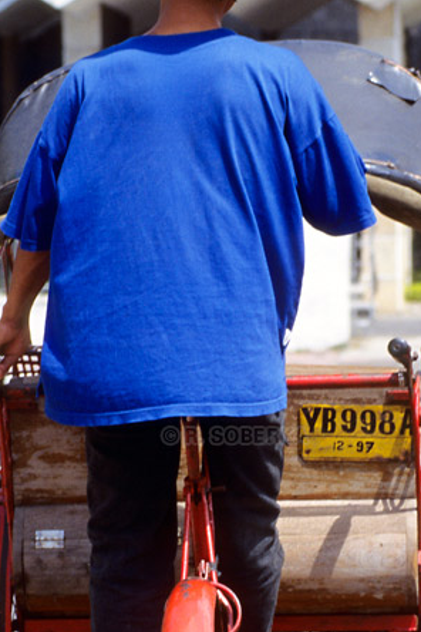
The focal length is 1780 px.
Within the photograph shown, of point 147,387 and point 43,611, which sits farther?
point 43,611

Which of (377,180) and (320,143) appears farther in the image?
(377,180)

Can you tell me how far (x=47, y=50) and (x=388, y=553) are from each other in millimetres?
27257

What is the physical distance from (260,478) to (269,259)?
1.42 ft

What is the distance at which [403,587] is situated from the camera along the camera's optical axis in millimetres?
3940

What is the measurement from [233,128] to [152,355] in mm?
459

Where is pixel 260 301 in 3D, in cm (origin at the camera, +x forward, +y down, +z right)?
(343, -3, 10)

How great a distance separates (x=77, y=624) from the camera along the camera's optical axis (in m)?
4.00

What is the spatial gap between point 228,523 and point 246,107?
81cm

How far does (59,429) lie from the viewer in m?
3.94

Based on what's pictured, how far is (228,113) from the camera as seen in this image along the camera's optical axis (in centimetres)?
341

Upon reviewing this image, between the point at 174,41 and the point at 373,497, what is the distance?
114 cm

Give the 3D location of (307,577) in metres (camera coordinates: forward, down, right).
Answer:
(3.91, 0.58, 0.22)

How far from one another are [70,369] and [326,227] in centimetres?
59

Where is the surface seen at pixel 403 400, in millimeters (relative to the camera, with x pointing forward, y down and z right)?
(3895, 186, 423)

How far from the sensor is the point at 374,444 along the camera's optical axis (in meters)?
3.94

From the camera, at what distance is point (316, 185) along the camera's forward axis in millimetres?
3510

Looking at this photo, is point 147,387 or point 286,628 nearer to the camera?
point 147,387

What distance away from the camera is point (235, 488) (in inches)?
138

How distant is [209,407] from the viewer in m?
3.34

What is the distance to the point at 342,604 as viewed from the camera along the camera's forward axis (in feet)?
12.9
